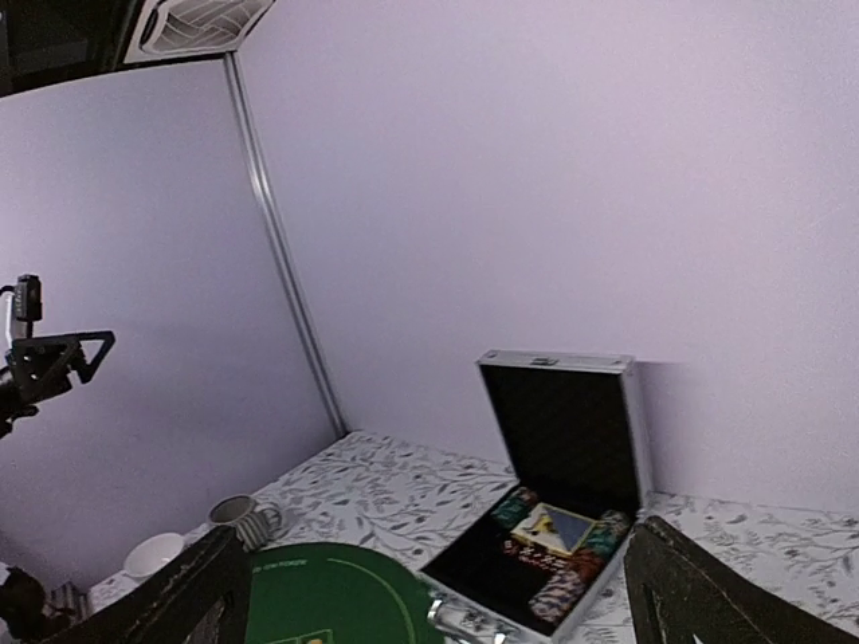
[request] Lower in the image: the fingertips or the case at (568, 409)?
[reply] The fingertips are lower in the image.
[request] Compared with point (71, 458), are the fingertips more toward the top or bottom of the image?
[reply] The fingertips are nearer the bottom of the image than point (71, 458).
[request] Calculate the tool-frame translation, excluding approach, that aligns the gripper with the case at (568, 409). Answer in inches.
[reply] The gripper should go 6.1 in right and 8.7 in down.
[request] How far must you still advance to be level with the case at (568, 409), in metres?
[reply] 0.347 m along the approach axis.
